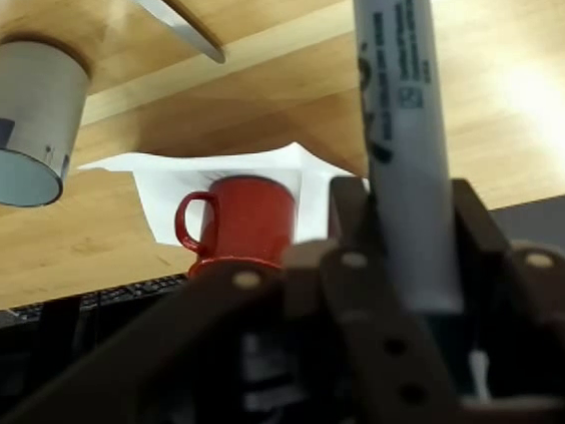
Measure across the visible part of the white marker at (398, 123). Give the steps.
True span ≈ 1.7 cm
Edges: (364, 127), (443, 118)
Span in pixels = √((443 - 364)² + (127 - 118)²) = 80 px
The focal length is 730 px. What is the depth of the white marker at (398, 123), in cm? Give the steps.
Distance from the camera = focal length · true span / span in pixels = 730 · 1.7 / 80 = 15.5 cm
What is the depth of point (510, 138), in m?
0.560
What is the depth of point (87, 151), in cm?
61.3
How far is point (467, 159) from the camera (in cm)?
58.7
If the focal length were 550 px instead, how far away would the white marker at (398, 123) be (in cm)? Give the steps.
Distance from the camera = focal length · true span / span in pixels = 550 · 1.7 / 80 = 11.7 cm
